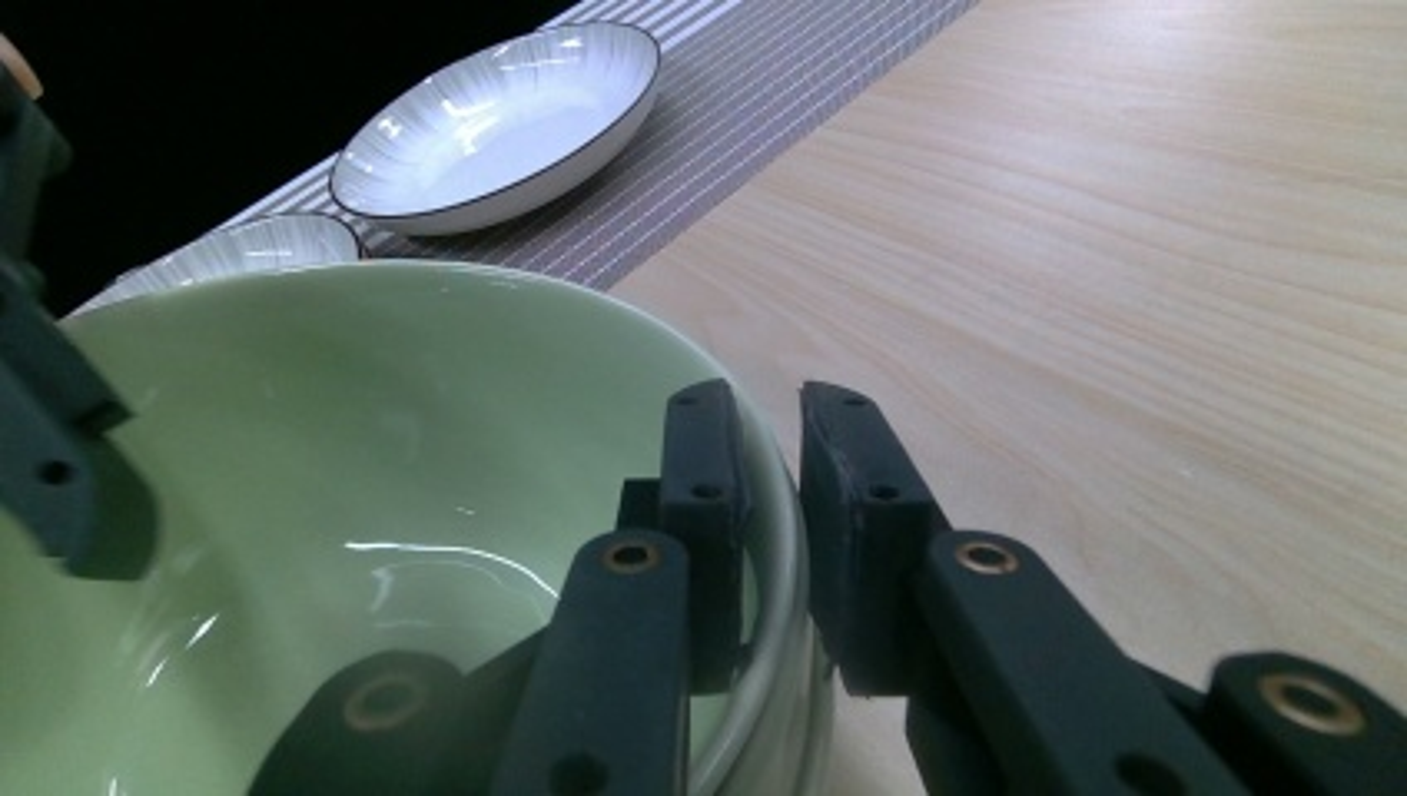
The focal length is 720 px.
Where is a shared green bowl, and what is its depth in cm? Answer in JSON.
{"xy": [389, 436], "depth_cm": 17.4}
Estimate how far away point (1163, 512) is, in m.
0.17
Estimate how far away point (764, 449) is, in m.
0.10
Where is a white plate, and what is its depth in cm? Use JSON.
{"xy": [509, 124], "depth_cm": 42.9}
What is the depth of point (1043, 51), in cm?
31.9
